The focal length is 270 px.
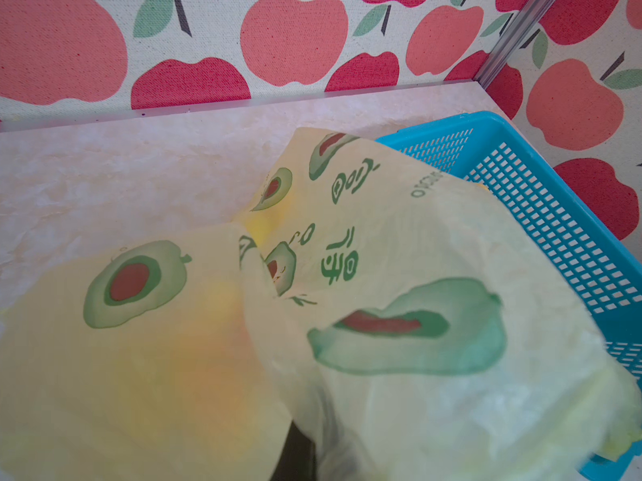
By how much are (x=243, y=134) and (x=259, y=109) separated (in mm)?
61

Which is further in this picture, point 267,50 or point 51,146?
point 267,50

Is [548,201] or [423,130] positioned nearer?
[423,130]

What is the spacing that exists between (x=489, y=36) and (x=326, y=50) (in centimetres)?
41.8

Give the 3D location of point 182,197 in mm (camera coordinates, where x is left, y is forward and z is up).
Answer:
(179, 347, 53)

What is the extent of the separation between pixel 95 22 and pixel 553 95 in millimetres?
835

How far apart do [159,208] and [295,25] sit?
0.332m

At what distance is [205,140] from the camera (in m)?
0.394

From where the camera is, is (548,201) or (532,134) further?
(532,134)

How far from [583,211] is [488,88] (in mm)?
503

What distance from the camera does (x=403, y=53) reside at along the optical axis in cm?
55.0

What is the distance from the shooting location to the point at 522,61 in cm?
63.0

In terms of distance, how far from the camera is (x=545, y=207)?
1.292 feet

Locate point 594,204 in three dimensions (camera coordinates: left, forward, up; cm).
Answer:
(-58.9, 58.5, 7.3)

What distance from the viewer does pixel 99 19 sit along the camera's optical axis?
1.028ft

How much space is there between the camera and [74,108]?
0.375m

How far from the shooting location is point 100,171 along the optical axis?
335 millimetres

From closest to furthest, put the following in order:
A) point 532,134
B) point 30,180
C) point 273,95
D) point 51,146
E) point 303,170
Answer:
1. point 303,170
2. point 30,180
3. point 51,146
4. point 273,95
5. point 532,134

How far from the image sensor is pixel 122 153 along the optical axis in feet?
1.157

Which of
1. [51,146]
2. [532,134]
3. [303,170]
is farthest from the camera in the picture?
[532,134]

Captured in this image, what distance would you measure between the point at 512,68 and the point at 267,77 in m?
0.603

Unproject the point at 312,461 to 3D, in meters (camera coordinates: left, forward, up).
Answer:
(0.002, 0.062, -0.047)

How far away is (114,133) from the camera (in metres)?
0.363
